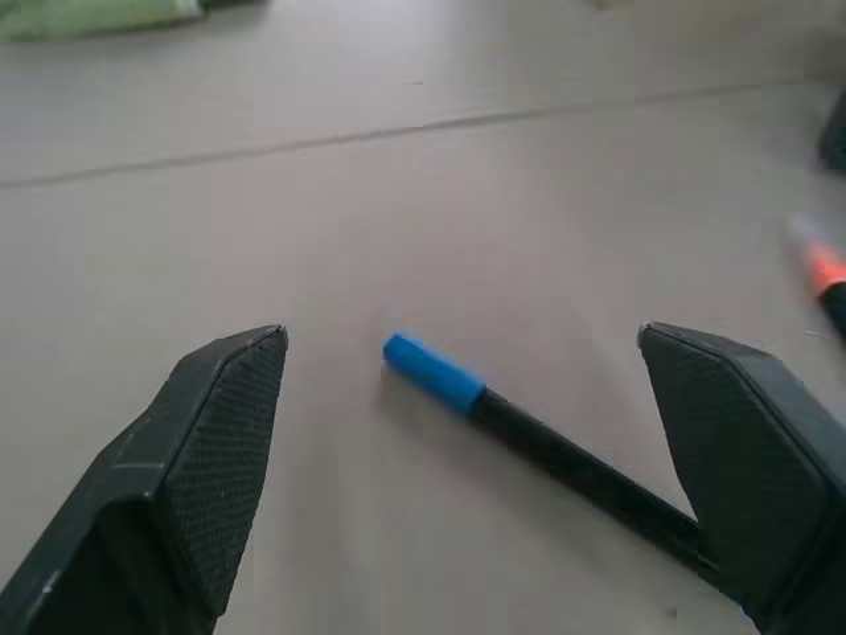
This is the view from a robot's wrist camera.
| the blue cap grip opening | 12 mm. |
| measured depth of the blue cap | 161 mm. |
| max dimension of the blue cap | 35 mm. |
